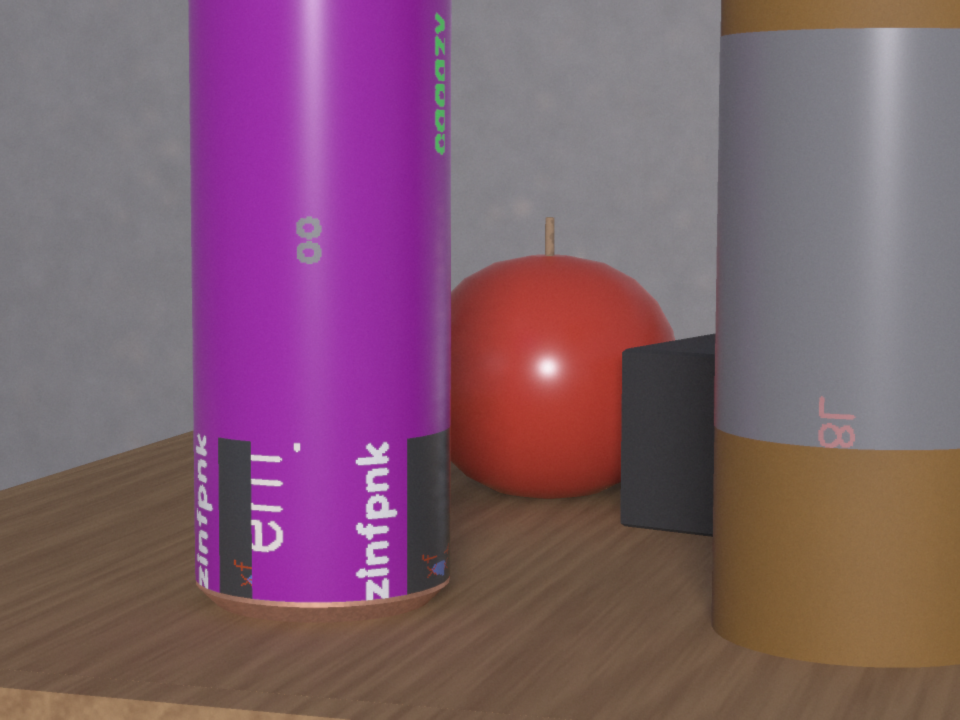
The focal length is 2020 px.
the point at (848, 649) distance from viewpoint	0.369 meters
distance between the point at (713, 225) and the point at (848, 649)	3.058 meters
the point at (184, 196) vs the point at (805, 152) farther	the point at (184, 196)
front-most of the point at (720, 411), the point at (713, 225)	the point at (720, 411)
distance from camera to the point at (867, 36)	0.357 meters
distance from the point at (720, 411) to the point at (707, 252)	3.041 meters
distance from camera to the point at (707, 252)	3.405 meters
